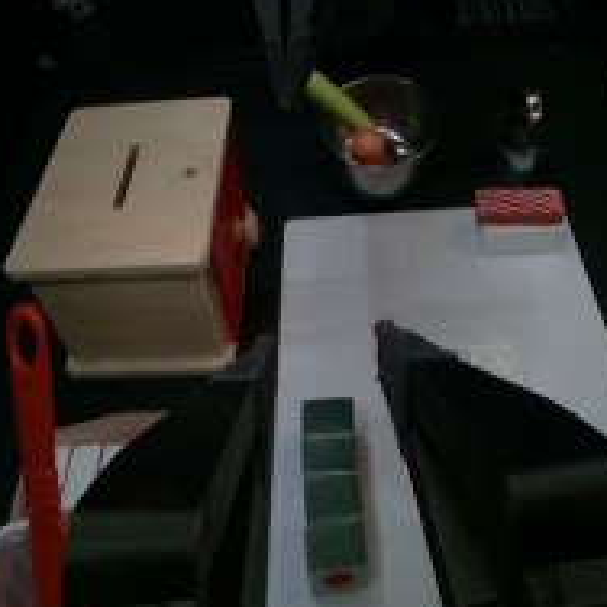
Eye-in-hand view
Based on this photo, what's the distance between the surface at <582, 166> and the drawer at <130, 230>?
1. 14.1 cm
2. 43.8 cm
3. 24.9 cm
4. 8.0 cm
Answer:
2
Quick one: the surface at <582, 166> or the surface at <137, 379>, which is farther out from the camera?
1. the surface at <137, 379>
2. the surface at <582, 166>
Answer:
2
What is the distance between the camera and the drawer at <130, 230>?
1. 61.9 cm
2. 21.9 cm
3. 103.9 cm
4. 36.8 cm
Answer:
4
